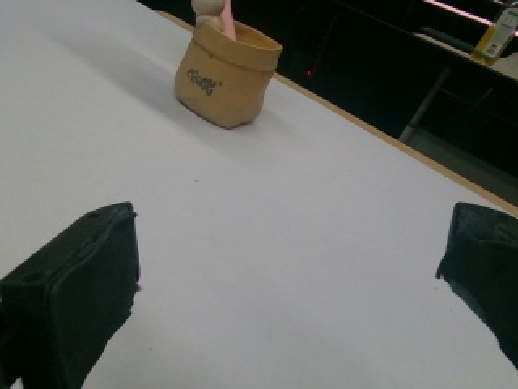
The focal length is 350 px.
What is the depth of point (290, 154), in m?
0.32
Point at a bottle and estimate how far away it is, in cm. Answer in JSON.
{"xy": [499, 31], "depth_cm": 106.1}
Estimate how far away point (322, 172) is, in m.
0.32
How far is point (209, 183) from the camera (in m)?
0.25
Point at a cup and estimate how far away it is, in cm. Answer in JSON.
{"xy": [229, 81], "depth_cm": 29.6}
